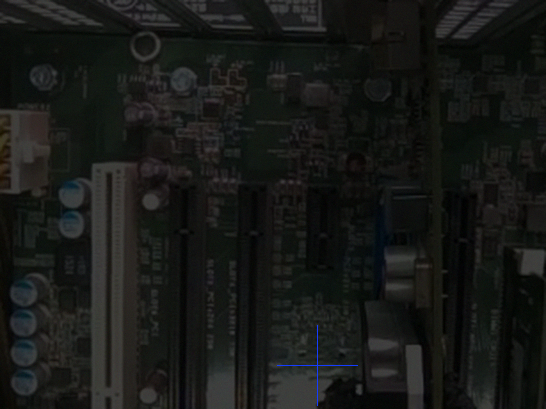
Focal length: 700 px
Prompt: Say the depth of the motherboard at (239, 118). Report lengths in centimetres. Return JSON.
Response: {"estimate_cm": 21.4}

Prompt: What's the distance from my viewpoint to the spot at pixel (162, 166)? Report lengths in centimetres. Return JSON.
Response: {"estimate_cm": 21.1}

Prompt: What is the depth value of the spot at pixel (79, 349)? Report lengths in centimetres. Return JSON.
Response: {"estimate_cm": 22.4}

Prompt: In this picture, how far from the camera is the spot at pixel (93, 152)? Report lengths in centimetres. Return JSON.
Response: {"estimate_cm": 21.9}

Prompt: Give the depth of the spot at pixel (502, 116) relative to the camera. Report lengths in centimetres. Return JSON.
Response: {"estimate_cm": 20.5}

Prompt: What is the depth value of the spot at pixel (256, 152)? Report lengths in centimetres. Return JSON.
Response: {"estimate_cm": 21.4}

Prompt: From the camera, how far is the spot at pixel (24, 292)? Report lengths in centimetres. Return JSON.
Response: {"estimate_cm": 21.9}

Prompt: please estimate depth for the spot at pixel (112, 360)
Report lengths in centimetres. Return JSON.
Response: {"estimate_cm": 21.3}

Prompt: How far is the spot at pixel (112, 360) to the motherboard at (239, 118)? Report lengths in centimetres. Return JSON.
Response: {"estimate_cm": 8.0}

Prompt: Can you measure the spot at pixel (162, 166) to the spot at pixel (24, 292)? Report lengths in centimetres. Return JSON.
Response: {"estimate_cm": 5.7}

